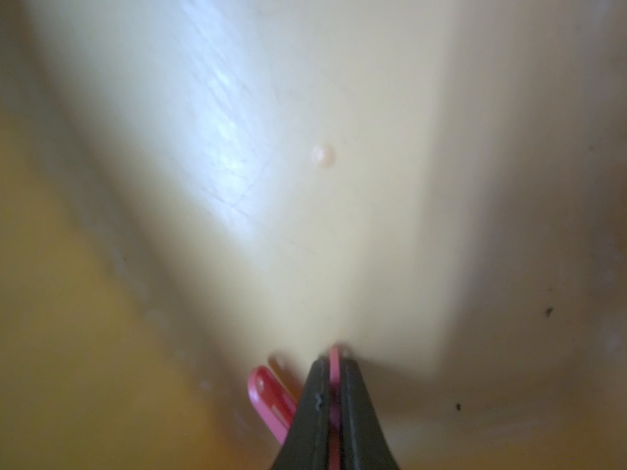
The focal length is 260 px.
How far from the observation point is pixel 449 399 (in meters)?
0.10

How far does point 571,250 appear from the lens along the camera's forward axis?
78mm

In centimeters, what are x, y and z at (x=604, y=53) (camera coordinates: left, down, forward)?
(-7.1, -4.1, 6.1)

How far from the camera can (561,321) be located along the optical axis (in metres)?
0.09

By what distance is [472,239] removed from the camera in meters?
0.08

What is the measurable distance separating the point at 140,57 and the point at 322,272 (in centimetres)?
7.4

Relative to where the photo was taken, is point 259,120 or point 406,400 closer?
point 259,120

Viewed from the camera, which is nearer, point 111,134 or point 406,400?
point 111,134

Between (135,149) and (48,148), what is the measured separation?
0.02m

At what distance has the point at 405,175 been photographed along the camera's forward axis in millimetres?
74

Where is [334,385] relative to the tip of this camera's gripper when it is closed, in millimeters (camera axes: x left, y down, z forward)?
(2, -5, -10)

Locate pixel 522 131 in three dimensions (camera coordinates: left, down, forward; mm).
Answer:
(-56, -26, 68)

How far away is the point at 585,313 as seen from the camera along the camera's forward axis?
8.4 centimetres

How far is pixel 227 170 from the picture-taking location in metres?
0.08

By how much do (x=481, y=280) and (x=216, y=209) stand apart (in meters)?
0.09

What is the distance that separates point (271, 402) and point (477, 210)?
0.09m

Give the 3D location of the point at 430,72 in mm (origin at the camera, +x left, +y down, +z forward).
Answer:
(-30, -38, 65)

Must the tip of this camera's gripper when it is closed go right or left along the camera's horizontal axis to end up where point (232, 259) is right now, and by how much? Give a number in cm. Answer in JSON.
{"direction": "left", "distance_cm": 3.5}

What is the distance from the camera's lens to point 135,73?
0.07 m

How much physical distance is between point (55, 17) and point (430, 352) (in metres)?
0.14

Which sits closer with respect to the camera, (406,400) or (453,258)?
(453,258)

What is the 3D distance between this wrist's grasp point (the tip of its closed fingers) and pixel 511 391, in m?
0.07

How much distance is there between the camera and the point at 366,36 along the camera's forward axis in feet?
0.21
